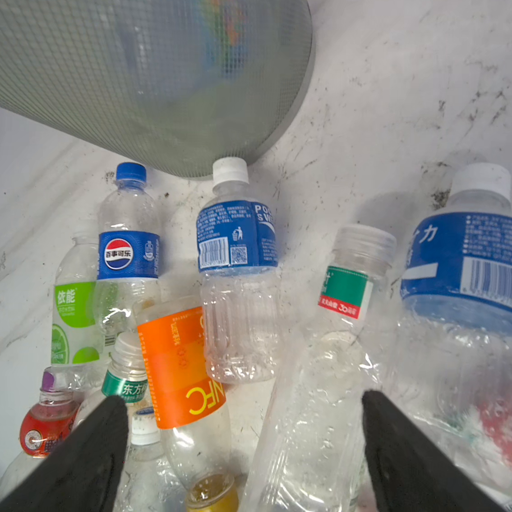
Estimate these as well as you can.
1. If the arm adds an item to the left end of the row formed by the POCARI SWEAT bottle seen at x=237, y=262 and the blue-labelled bottle seen at x=129, y=225, which one does it go next to, the blue-labelled bottle seen at x=129, y=225 or the POCARI SWEAT bottle seen at x=237, y=262? Return JSON.
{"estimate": "the blue-labelled bottle"}
2. In standard pixel coordinates, does the blue-labelled bottle seen at x=129, y=225 have a smaller x-coordinate than the POCARI SWEAT bottle seen at x=237, y=262? Return JSON.
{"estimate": "yes"}
